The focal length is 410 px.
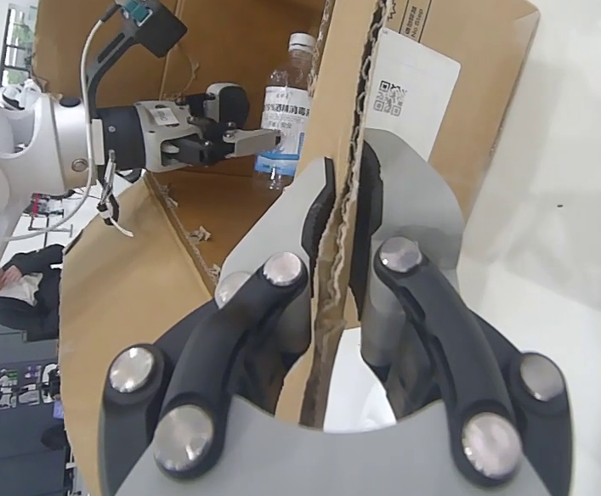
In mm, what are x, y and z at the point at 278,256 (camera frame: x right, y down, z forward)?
(-5, 2, 89)

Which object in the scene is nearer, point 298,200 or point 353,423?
point 298,200

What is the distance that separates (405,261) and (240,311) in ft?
0.11

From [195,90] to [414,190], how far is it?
0.40m

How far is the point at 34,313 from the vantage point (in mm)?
2444

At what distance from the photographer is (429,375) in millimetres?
76

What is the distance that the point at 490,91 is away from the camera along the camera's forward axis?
0.753 feet

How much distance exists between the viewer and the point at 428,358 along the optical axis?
7.6 cm

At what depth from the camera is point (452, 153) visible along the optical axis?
238 millimetres

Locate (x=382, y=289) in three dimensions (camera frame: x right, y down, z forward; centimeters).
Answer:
(1.6, 0.8, 8.6)

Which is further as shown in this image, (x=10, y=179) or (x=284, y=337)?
(x=10, y=179)

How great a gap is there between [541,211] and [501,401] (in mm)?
215

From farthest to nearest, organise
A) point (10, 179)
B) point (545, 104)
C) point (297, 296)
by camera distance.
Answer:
point (10, 179)
point (545, 104)
point (297, 296)

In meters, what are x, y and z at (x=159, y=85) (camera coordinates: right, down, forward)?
(-0.150, -0.169, 0.418)

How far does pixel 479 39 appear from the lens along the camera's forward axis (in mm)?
204

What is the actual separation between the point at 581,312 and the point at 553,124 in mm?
114

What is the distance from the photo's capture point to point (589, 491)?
8.58 inches

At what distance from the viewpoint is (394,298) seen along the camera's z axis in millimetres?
84

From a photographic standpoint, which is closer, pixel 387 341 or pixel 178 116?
pixel 387 341

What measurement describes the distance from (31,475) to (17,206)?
626.6cm

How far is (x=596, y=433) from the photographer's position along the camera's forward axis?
0.21m

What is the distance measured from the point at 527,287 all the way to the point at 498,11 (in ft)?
0.56

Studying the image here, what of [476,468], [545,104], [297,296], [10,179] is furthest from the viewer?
[10,179]
